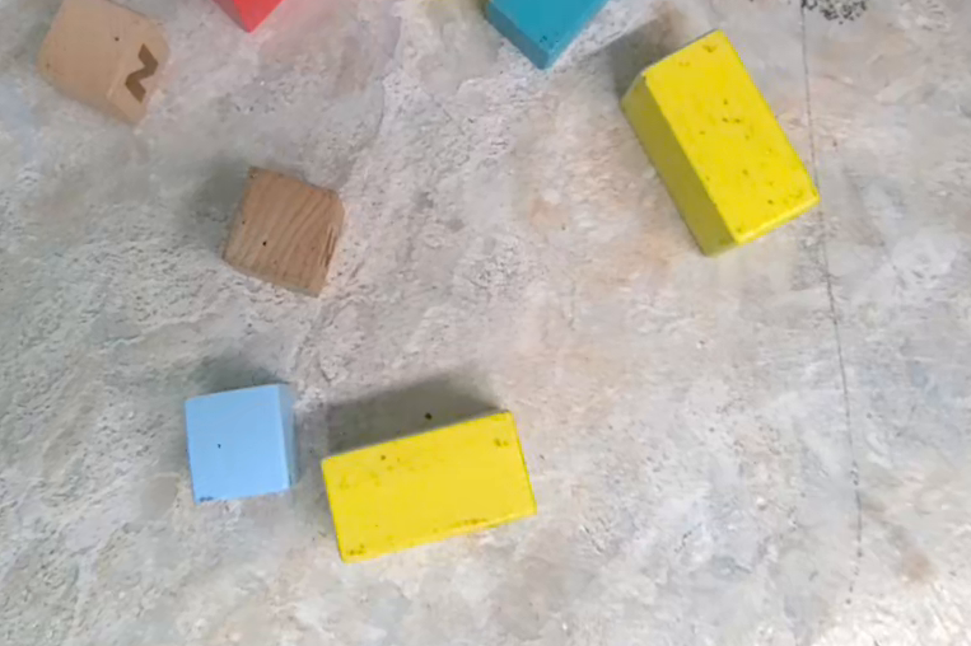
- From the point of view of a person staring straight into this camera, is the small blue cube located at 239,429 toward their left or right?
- Right
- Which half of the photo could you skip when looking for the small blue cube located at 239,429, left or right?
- Right
